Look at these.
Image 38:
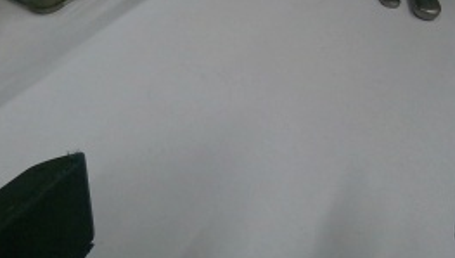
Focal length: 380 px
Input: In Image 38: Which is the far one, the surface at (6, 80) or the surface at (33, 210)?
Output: The surface at (6, 80).
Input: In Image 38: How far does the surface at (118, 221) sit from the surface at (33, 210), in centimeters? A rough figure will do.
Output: 8 centimeters.
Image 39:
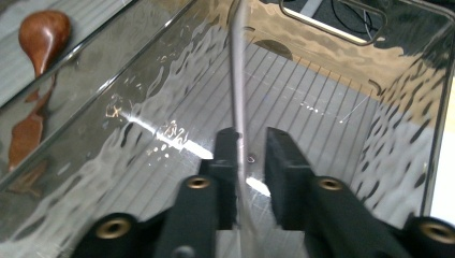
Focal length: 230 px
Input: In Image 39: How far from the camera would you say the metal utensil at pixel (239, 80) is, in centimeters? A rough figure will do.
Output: 21 centimeters.
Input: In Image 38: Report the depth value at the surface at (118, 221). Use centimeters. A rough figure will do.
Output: 14 centimeters.
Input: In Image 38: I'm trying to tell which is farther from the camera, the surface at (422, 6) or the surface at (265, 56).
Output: The surface at (422, 6).
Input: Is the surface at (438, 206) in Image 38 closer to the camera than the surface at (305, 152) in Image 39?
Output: Yes.
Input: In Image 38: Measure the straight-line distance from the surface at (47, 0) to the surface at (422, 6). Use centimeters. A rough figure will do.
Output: 23 centimeters.
